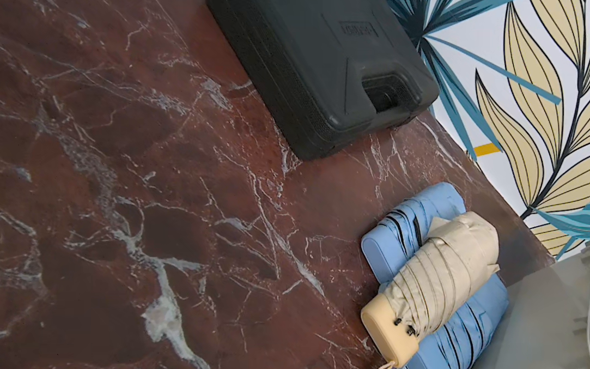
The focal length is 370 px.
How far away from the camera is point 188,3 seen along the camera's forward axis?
0.37 metres

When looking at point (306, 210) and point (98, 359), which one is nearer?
point (98, 359)

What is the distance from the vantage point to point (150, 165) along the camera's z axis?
27.8 centimetres

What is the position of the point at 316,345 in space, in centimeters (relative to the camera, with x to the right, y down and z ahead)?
(1.8, 11.7, 28.2)

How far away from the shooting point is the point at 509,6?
466 millimetres

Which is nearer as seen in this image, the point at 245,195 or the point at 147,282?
the point at 147,282

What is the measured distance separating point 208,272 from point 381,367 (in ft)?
0.54

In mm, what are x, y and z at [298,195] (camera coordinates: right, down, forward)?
(6, 10, 339)

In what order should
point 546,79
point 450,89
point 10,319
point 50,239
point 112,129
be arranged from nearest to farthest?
1. point 10,319
2. point 50,239
3. point 112,129
4. point 546,79
5. point 450,89

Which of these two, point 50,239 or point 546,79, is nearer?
point 50,239

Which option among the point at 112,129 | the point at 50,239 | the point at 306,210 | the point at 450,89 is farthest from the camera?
the point at 450,89

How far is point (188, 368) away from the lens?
0.23m

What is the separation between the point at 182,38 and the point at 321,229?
200mm

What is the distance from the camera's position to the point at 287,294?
0.29 metres

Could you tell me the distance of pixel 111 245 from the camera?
243 millimetres

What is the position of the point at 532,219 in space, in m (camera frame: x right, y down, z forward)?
(0.436, 0.061, 0.612)

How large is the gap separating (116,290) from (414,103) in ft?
1.13

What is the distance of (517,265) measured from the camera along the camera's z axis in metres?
0.51

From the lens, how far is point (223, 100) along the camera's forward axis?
34.3 cm

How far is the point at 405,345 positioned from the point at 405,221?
0.11 meters

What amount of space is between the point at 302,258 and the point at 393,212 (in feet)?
0.37

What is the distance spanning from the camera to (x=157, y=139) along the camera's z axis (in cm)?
29.1

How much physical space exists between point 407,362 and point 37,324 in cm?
24.8
